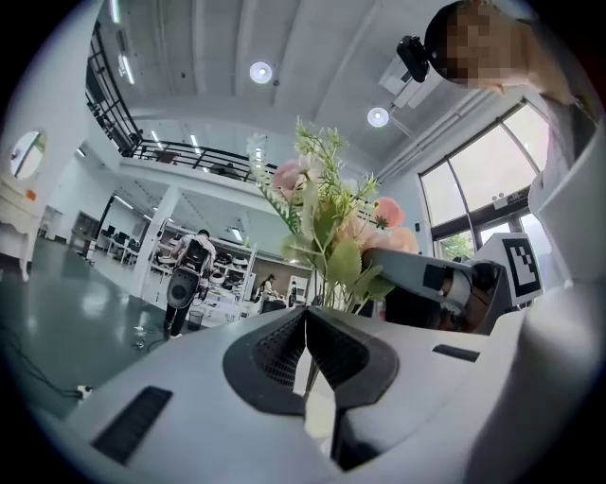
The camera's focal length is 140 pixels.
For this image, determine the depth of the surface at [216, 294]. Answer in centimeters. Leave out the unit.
287.8

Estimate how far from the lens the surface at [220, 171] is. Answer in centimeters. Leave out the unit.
314.2

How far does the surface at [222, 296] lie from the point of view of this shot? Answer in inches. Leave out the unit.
115.0

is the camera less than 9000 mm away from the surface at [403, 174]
yes

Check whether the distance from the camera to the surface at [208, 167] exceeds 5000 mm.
no

